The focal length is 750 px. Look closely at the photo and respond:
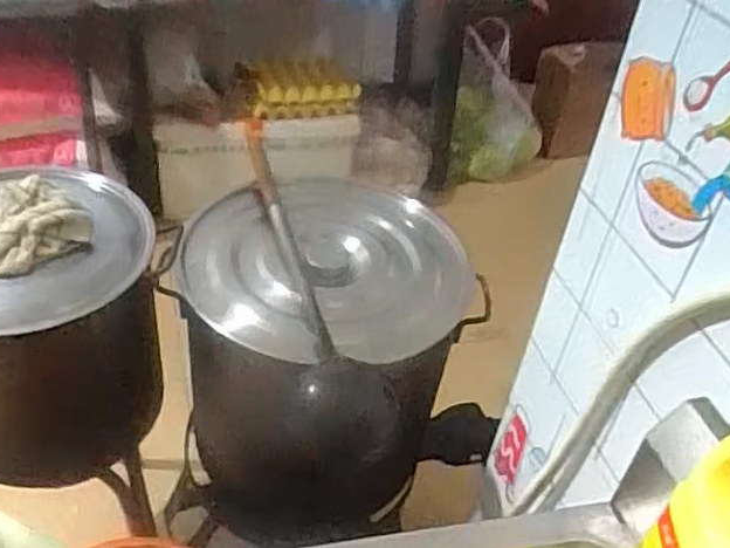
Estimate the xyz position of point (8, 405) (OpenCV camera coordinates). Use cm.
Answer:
(-41.3, 15.3, 84.3)

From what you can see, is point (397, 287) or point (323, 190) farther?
point (323, 190)

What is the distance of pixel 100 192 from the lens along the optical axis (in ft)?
3.249

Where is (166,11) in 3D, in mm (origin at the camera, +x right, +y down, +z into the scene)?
(-490, -649, 1820)

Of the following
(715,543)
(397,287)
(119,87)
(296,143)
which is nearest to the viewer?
(715,543)

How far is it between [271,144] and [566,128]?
3.091 ft

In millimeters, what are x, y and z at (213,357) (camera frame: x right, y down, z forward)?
(-195, 108, 952)

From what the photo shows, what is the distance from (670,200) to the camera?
59.3cm

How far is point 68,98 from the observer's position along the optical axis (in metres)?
1.757

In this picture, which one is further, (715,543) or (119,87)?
(119,87)

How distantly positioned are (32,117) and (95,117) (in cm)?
29.2

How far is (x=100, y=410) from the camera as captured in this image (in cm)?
84.6

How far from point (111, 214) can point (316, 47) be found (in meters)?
1.169

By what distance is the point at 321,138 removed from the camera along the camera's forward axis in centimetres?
221.7

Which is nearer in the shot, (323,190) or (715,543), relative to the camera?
(715,543)

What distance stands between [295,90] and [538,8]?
0.677 metres

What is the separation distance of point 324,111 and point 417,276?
119.4 cm

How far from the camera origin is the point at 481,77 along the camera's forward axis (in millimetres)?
2231

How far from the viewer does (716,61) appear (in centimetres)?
52.5

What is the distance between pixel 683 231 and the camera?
587 millimetres

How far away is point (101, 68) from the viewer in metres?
1.886

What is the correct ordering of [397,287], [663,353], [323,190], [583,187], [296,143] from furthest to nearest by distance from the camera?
[296,143] > [323,190] > [397,287] > [583,187] > [663,353]

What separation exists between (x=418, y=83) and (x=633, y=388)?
209.0 centimetres
